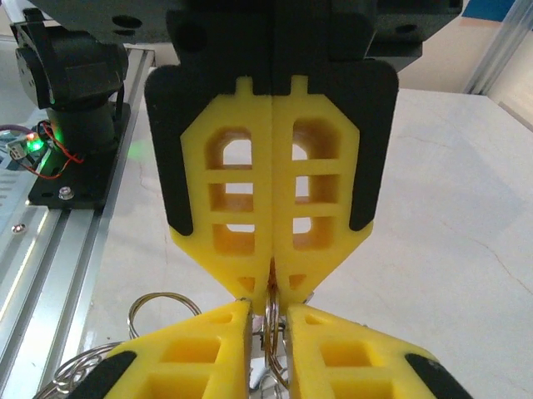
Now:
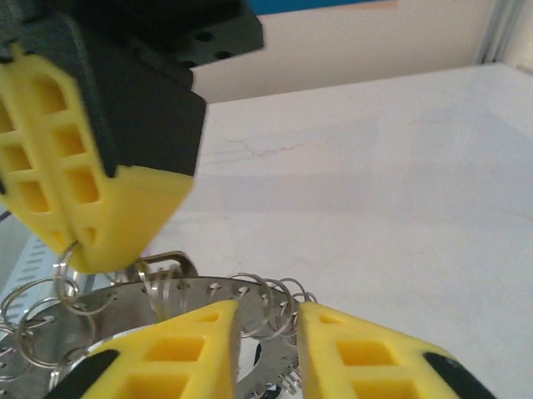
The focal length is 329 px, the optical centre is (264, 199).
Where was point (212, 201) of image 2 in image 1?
hidden
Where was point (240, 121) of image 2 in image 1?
hidden
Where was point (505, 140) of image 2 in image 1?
[480, 172]
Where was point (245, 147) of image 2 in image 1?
hidden
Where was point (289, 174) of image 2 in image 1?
hidden
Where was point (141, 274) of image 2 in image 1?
moved
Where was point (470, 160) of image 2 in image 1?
[447, 185]
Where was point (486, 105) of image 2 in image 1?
[468, 134]
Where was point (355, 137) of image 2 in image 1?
hidden
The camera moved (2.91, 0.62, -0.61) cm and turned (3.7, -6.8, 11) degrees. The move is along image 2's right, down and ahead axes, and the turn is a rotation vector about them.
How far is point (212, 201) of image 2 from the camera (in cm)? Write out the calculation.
In image 1: hidden, so can't triangulate
Depth by eye ≈ 39.7 cm
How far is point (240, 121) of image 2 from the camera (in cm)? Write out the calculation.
In image 1: hidden, so can't triangulate
Depth by eye ≈ 55.3 cm
